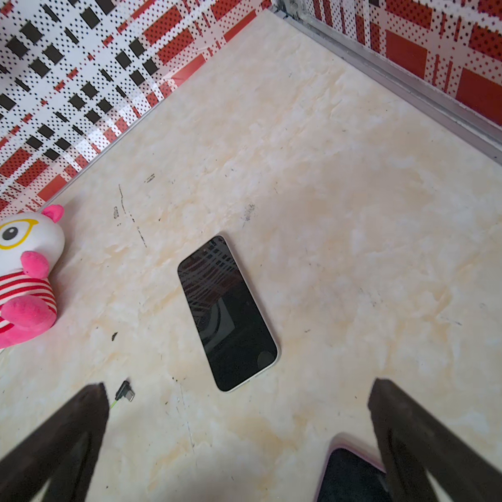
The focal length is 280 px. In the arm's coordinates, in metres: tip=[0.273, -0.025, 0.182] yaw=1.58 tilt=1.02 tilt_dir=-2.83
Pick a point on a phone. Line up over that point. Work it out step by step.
Phone: pixel (236, 337)
Where the gripper would land: (328, 408)
Gap right in the picture ~ -0.078 m
Gap up in the picture ~ 0.059 m
Picture right, in the arm's axes = (cos(yaw), sin(yaw)) = (cos(1.58), sin(1.58)) = (-0.009, 1.000)
Picture up, in the arm's axes = (-sin(yaw), cos(yaw)) = (-1.000, -0.009)
Move = gap right * picture right + gap up * picture up = -0.078 * (-0.009, 1.000) + 0.059 * (-1.000, -0.009) = (-0.058, -0.079) m
New position = tip + move = (0.273, -0.025) + (-0.058, -0.079) = (0.215, -0.104) m
Distance to move = sqrt((-0.058)**2 + (-0.079)**2) = 0.098 m
Lined up already (within 0.02 m)? 0.098 >= 0.02, so no
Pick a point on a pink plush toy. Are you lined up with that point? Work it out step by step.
Pink plush toy: pixel (24, 246)
Where the gripper would land: (328, 408)
Gap right in the picture ~ -0.380 m
Gap up in the picture ~ 0.188 m
Picture right, in the arm's axes = (cos(yaw), sin(yaw)) = (cos(1.58), sin(1.58)) = (-0.009, 1.000)
Picture up, in the arm's axes = (-sin(yaw), cos(yaw)) = (-1.000, -0.009)
Move = gap right * picture right + gap up * picture up = -0.380 * (-0.009, 1.000) + 0.188 * (-1.000, -0.009) = (-0.185, -0.382) m
New position = tip + move = (0.273, -0.025) + (-0.185, -0.382) = (0.088, -0.407) m
Distance to move = sqrt((-0.185)**2 + (-0.382)**2) = 0.424 m
Lined up (within 0.02 m)? 0.424 >= 0.02, so no
